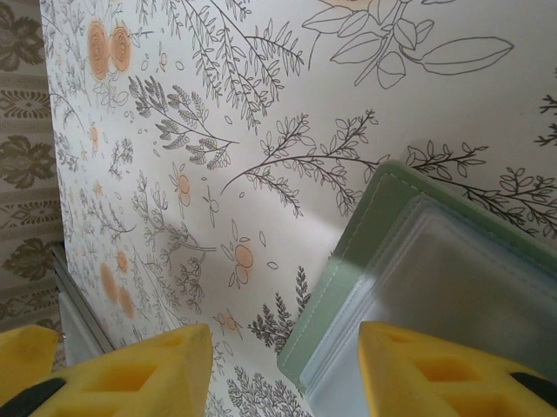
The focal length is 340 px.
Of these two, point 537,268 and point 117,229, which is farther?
point 117,229

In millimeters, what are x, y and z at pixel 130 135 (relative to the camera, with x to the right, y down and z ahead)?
(-100, -49, 226)

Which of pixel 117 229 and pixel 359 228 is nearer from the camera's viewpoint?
pixel 359 228

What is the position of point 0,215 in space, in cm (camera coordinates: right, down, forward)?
(-35.6, 1.0, 42.6)

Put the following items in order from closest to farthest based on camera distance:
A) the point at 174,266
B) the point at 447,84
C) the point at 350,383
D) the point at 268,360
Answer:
1. the point at 447,84
2. the point at 350,383
3. the point at 268,360
4. the point at 174,266

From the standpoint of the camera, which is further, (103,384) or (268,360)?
(268,360)

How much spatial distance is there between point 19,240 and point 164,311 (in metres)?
0.344

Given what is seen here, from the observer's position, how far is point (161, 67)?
184 mm

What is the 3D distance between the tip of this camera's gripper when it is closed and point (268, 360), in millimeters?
79

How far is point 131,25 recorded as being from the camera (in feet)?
0.653

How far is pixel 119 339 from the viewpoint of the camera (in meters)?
0.329

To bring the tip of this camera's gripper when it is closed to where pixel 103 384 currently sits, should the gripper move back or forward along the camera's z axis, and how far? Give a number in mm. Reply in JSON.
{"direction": "back", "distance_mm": 28}

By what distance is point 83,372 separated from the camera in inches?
2.60

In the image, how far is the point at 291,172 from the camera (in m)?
0.131

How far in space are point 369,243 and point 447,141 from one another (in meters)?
0.035

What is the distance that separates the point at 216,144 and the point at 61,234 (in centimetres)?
43.8

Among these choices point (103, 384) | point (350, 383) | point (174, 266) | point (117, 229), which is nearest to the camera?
point (103, 384)

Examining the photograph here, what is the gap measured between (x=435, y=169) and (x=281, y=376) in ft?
0.387

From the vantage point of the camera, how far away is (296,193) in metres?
0.131

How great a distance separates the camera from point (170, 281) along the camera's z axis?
0.224m

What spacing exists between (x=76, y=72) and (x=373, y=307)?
304mm

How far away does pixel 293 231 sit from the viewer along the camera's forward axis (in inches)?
5.32

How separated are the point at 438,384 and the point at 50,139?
50.9 cm

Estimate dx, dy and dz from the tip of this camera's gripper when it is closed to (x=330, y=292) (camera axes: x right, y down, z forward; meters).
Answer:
(0.017, -0.005, 0.030)

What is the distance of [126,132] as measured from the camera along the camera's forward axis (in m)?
0.231

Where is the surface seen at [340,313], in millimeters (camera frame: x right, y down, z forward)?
(21, 38, 122)

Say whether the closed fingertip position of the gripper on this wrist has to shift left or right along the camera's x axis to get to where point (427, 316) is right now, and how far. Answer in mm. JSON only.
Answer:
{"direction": "right", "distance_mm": 38}
